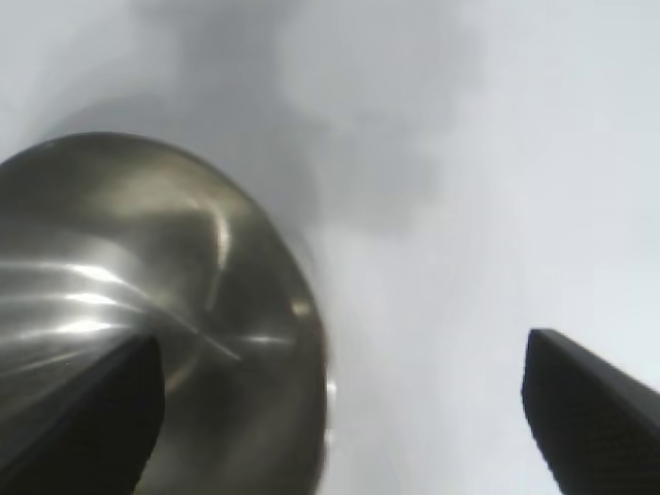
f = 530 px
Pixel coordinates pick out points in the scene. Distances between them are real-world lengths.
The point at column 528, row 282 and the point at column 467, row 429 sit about 78 millimeters from each other.
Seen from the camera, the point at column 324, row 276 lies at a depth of 270 millimeters.
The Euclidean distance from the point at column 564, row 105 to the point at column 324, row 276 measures 141 millimeters.
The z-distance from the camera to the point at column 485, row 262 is 256 millimeters.
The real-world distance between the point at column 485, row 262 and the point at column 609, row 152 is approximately 75 millimeters.
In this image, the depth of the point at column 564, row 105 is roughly 249 millimeters.
